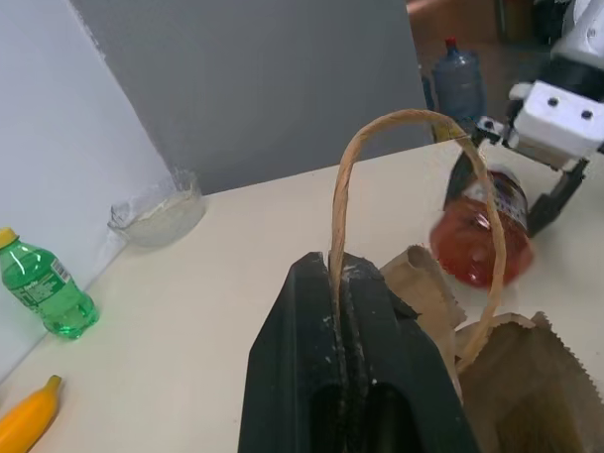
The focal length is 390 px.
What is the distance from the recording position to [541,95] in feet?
0.74

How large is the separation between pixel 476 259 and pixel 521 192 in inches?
2.91

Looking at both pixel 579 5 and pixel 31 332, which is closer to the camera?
pixel 579 5

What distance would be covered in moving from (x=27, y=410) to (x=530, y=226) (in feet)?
1.58

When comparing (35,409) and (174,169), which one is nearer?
(35,409)

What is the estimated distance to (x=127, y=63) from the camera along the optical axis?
71.2cm

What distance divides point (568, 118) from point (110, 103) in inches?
28.77

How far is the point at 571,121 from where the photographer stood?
215 millimetres

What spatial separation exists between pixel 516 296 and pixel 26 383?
0.54 meters

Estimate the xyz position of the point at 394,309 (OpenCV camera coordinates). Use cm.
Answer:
(1.7, 1.5, 7.0)

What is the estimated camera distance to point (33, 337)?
513 millimetres

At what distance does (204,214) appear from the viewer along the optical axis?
68.9 cm

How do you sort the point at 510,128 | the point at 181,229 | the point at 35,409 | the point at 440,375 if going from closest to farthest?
the point at 440,375 < the point at 510,128 < the point at 35,409 < the point at 181,229

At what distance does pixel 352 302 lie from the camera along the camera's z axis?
0.07 meters

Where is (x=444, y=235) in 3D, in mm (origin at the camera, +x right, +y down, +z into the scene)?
(107, 7, 294)

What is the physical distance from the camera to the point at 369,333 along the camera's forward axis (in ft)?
0.21

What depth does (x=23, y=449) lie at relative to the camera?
35.2 cm

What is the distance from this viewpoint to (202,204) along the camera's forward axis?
0.71 m

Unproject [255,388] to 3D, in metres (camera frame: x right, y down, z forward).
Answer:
(-0.007, 0.025, 0.061)

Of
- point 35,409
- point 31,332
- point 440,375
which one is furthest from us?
point 31,332

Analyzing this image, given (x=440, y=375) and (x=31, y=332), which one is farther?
(x=31, y=332)

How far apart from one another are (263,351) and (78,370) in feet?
1.56
